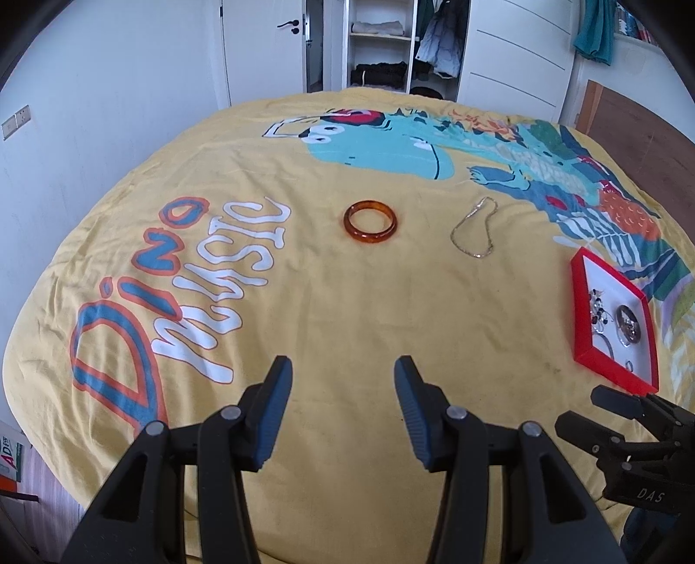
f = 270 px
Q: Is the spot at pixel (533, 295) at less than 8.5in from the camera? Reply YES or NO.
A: NO
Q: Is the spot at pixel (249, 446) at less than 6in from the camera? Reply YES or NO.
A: YES
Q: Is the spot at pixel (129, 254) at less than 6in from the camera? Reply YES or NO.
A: NO
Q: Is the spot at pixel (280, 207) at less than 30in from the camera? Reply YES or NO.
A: YES
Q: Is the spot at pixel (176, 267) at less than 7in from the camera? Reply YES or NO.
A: NO
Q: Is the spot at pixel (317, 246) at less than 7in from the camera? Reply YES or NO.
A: NO
